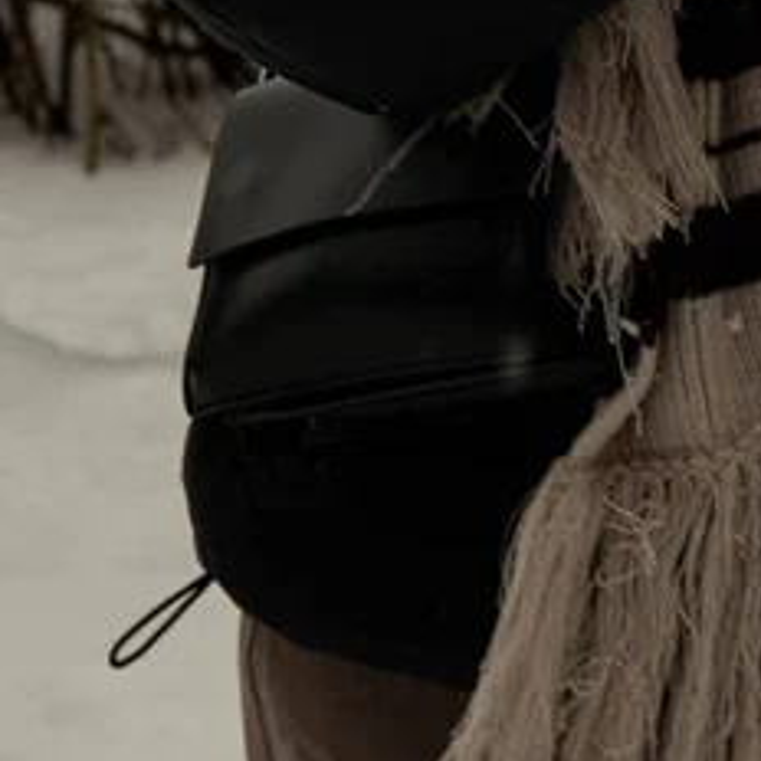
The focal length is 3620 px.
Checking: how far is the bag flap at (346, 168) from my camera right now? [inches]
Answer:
64.7 inches or so.
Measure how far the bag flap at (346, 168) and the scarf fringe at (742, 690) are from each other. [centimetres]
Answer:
Roughly 29.4 centimetres.
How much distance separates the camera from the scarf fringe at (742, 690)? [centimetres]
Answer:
Looks like 160.1 centimetres.
